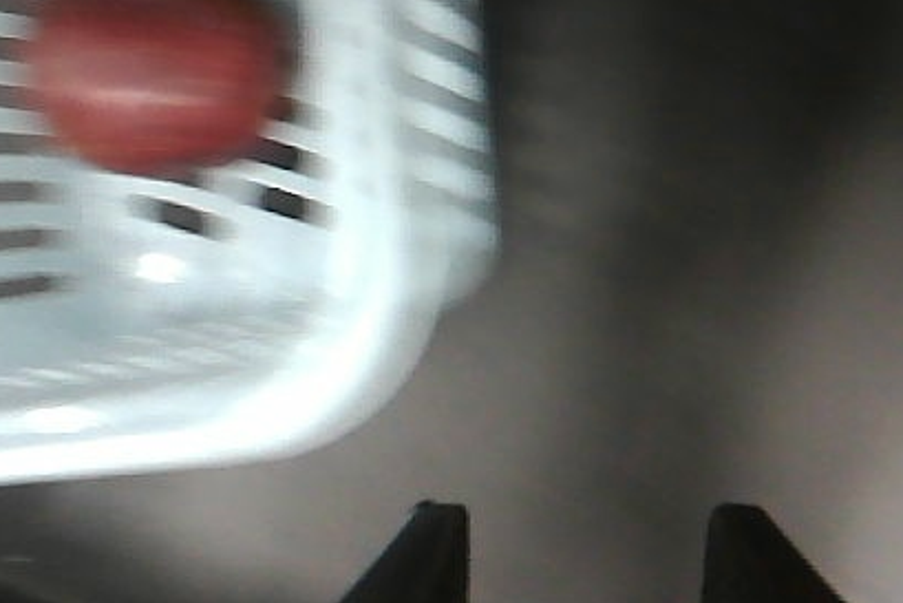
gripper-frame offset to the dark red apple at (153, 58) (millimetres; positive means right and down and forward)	[-133, -23, 247]
